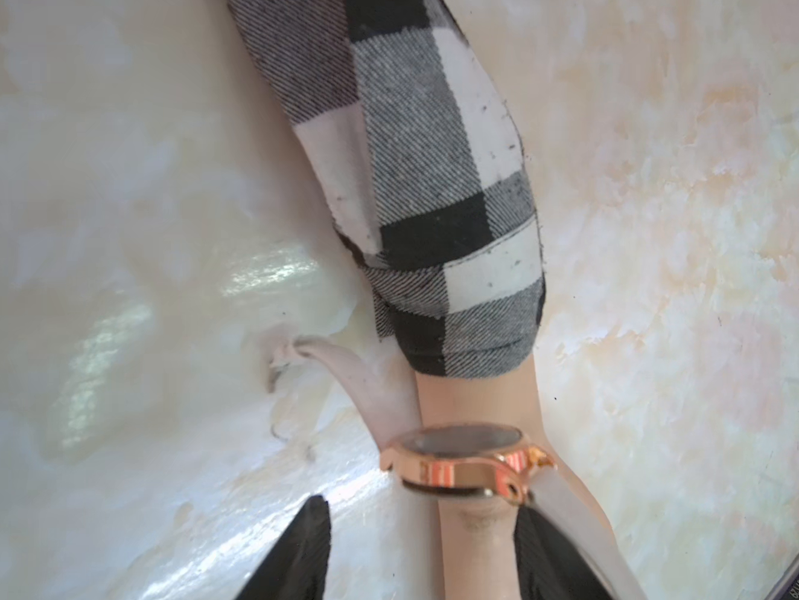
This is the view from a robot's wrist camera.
Q1. Estimate the distance from the fingertips to the plaid sleeve at (391, 101).
A1. 3.6 inches

